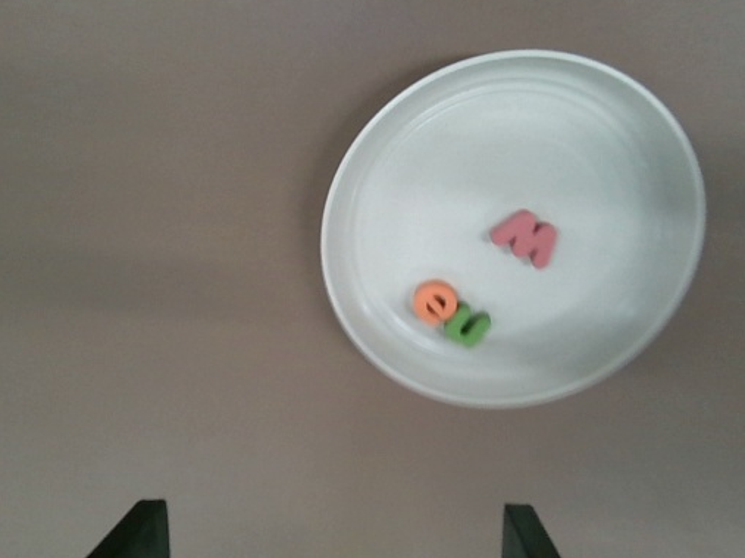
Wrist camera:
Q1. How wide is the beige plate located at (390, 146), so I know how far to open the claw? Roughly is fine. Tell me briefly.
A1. Something like 20 cm.

